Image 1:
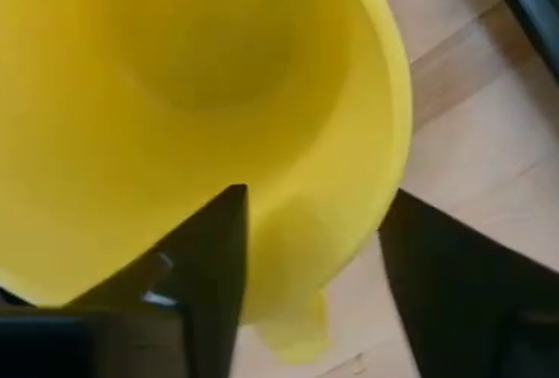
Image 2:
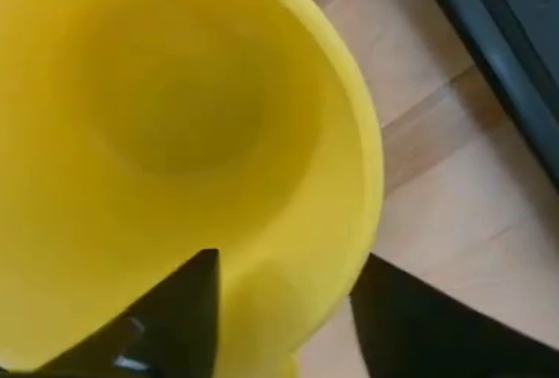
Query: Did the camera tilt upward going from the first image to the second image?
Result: yes
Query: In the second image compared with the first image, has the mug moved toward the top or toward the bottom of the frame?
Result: toward the bottom
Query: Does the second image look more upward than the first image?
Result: yes
